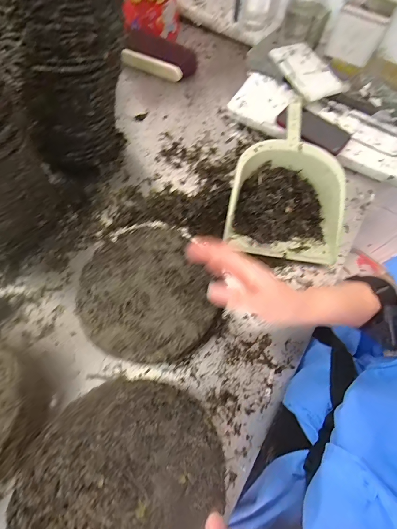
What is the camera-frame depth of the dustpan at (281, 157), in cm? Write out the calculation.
Edge pixels: (294, 99), (294, 260)
Physical span across the view ≈ 33.2 cm
Apparent span = 260 - 99 = 161 px
Focal length ≈ 280 px
Distance from the camera = focal length · physical span / apparent span = 280 · 33.2 / 161 = 57.7 cm
